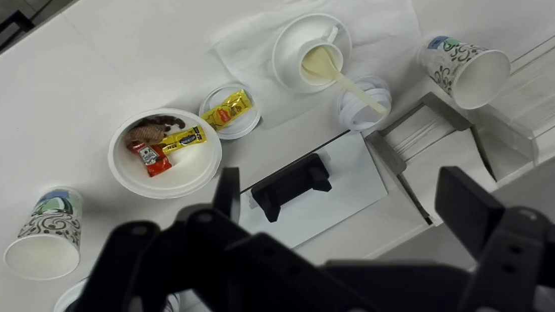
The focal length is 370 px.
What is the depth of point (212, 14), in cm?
47.6
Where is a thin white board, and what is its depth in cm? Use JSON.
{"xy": [348, 187], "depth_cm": 70.3}
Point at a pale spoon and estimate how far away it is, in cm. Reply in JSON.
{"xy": [359, 95], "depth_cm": 51.1}
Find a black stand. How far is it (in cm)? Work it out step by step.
Pixel: (290, 184)
Edges: (259, 206), (325, 167)
Size in pixels = sqrt((325 - 259)^2 + (206 - 167)^2) = 77 px
Actual size ≈ 13.1 cm
Depth = focal length * actual size / size in pixels = 370 * 13.1 / 77 = 62.9 cm
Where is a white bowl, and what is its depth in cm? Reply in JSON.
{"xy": [187, 177], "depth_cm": 56.1}
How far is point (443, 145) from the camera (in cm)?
55.5
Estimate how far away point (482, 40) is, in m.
0.59
